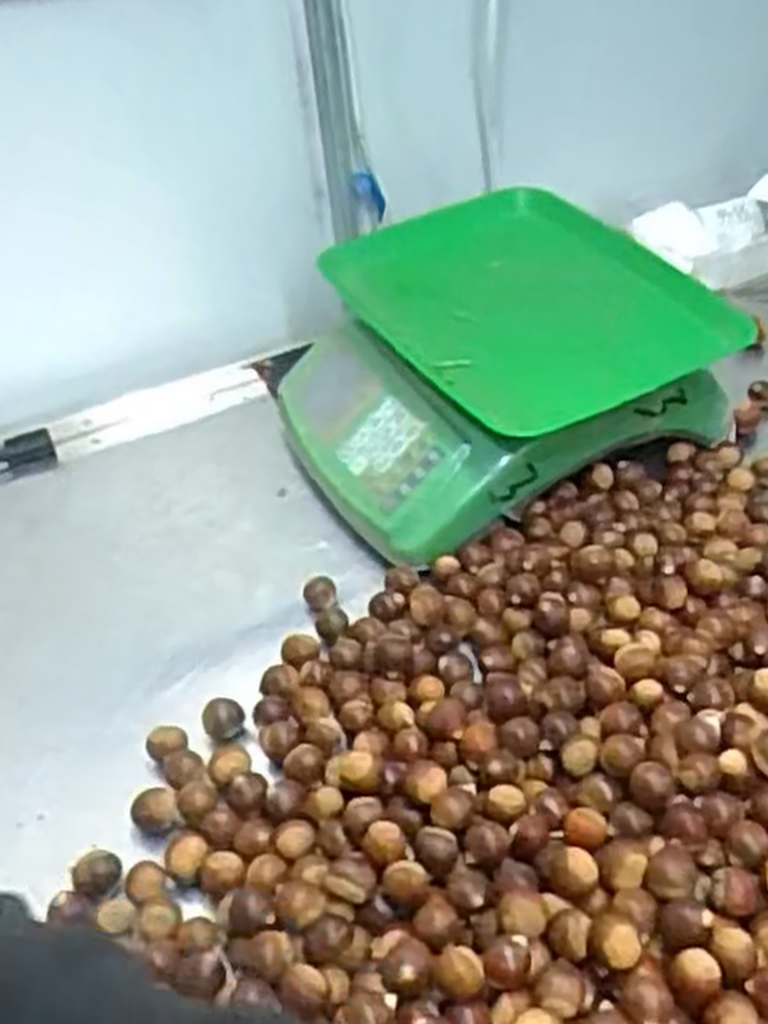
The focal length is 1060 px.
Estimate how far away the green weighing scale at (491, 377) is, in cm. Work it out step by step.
Edges: (315, 487), (739, 306)
Real size: about 34.8 cm
Size in pixels = sqrt((739 - 315)^2 + (487 - 306)^2) = 461 px
Distance from the camera = focal length * real size / size in pixels = 1060 * 34.8 / 461 = 80.0 cm
